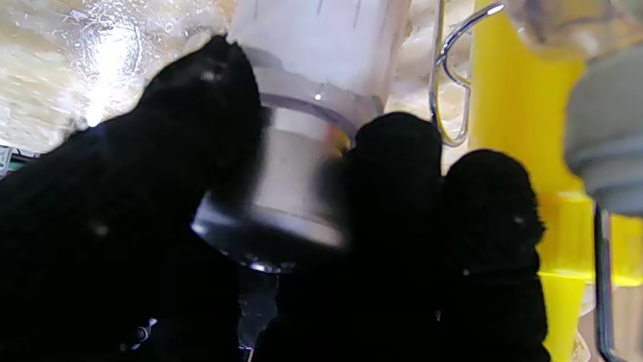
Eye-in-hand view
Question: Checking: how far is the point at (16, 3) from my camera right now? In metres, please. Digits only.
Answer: 0.265

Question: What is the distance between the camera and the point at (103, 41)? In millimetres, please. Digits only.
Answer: 302

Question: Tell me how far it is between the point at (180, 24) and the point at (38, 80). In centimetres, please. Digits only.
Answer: 21.0

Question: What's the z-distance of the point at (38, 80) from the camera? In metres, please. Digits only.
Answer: 0.384

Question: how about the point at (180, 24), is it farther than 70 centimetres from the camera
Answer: No

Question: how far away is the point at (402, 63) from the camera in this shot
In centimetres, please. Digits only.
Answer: 29.1

